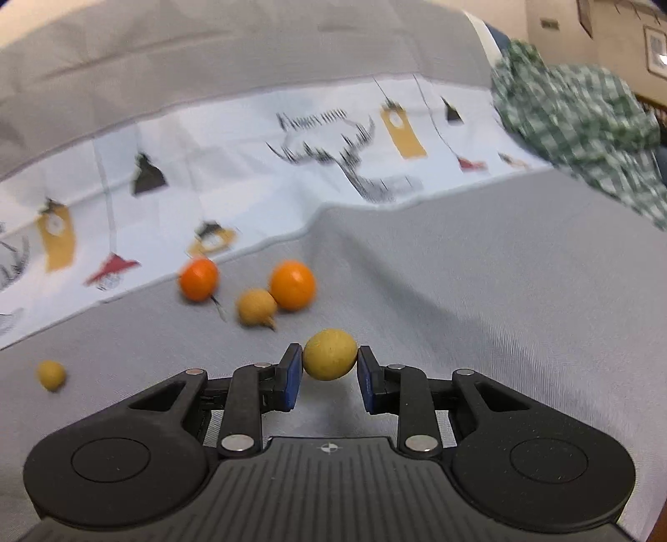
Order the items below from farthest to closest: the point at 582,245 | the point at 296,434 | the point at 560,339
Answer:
the point at 582,245
the point at 560,339
the point at 296,434

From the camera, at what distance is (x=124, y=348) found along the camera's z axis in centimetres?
21.5

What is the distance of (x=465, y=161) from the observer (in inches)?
21.11

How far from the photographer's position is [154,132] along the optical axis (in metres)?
0.39

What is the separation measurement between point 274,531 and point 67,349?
0.30 m

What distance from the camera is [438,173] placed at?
485 mm

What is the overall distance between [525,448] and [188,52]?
1.938 feet

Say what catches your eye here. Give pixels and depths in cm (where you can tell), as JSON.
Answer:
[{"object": "oranges", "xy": [198, 279], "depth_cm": 25.1}, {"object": "yellow fruit", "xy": [51, 375]}, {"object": "tan fruit", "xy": [256, 307], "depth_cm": 23.3}, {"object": "green checked cloth", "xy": [584, 125]}]

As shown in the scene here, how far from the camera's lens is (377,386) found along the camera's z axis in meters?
0.10

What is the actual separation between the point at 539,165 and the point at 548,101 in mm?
206

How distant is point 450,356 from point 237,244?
0.25m

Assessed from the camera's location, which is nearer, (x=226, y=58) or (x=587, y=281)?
(x=587, y=281)

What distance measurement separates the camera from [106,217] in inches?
14.50

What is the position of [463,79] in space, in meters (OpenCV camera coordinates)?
(0.345, -0.520, 0.640)

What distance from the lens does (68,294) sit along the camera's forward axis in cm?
28.1

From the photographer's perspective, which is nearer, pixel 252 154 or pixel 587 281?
pixel 587 281

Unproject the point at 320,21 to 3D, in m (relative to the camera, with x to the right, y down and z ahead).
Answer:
(-0.021, -0.508, 0.459)

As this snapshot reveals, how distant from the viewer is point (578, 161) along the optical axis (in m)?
0.51
